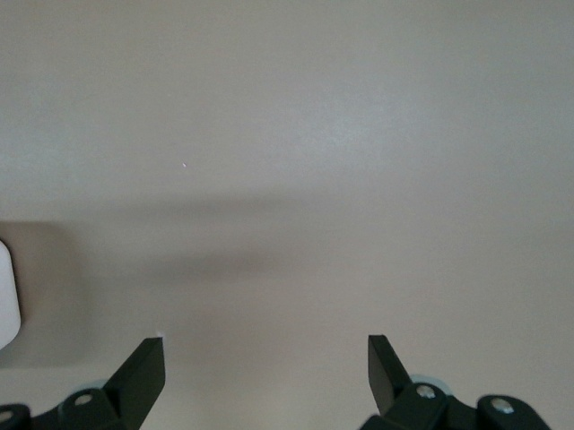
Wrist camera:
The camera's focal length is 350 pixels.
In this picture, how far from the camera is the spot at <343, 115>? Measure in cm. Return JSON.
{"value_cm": 53.9}
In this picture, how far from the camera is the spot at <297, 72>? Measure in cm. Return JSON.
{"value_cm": 53.0}
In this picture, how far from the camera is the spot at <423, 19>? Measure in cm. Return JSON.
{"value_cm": 51.7}
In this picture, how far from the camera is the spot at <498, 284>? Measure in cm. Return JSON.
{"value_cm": 58.1}
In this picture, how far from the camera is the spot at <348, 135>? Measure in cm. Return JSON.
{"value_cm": 54.4}
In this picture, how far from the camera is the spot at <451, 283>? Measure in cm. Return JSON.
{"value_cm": 58.1}
